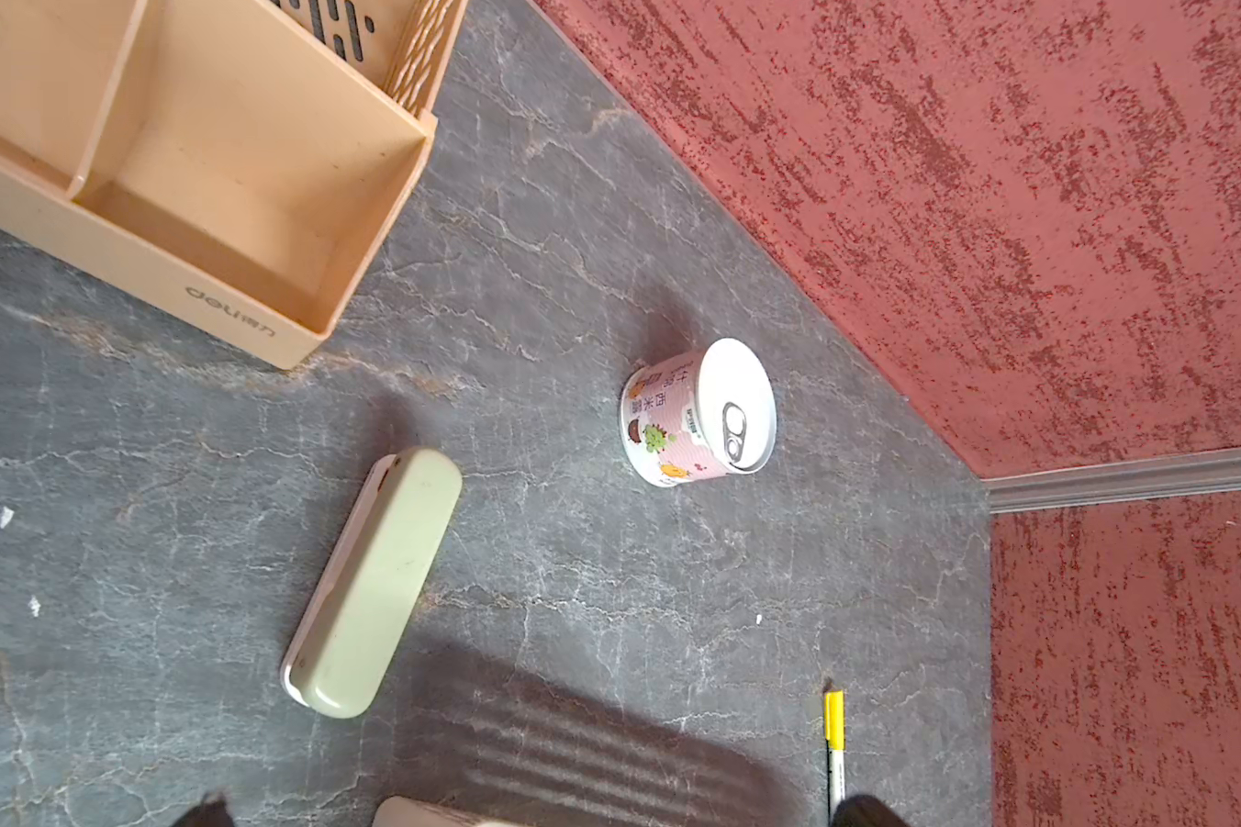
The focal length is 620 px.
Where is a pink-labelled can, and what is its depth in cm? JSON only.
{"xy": [696, 405], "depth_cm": 34.2}
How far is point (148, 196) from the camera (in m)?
0.234
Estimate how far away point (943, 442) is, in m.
0.702
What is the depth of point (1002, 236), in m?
0.494
